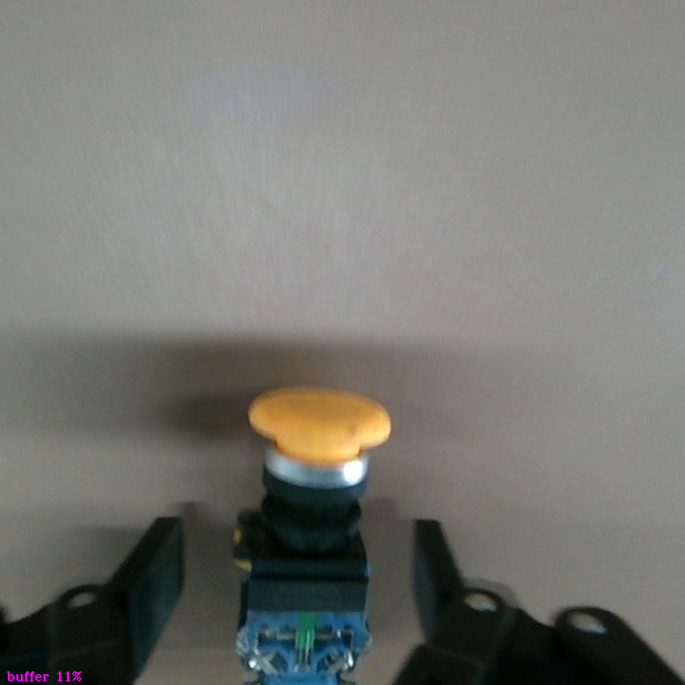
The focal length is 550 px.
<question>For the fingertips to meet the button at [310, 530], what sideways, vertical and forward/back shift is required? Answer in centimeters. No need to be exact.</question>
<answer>0 cm right / 1 cm up / 2 cm back</answer>
